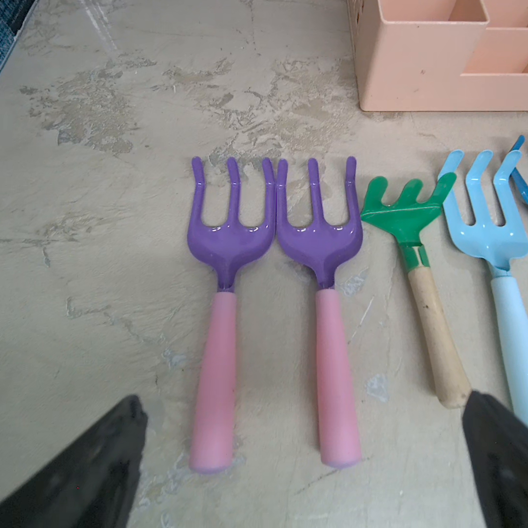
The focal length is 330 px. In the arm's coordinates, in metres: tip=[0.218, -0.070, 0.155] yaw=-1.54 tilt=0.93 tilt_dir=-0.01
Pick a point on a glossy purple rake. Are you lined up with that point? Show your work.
Glossy purple rake: at (322, 244)
Going straight down, the gripper lands at: (301, 406)
Gap right in the picture ≈ 0.016 m
Gap up in the picture ≈ 0.111 m
Picture right, in the arm's axes = (cos(yaw), sin(yaw)) = (cos(-1.54), sin(-1.54)) = (0.031, -1.000)
Picture up, in the arm's axes = (-sin(yaw), cos(yaw)) = (1.000, 0.031)
Move = gap right × picture right + gap up × picture up = 0.016 × (0.031, -1.000) + 0.111 × (1.000, 0.031) = (0.111, -0.013) m
Target = tip + move = (0.218, -0.070) + (0.111, -0.013) = (0.329, -0.083) m
Length of the move = √(0.111² + (-0.013)²) = 0.112 m
Lined up (within 0.02 m)? 0.112 ≥ 0.02, so no
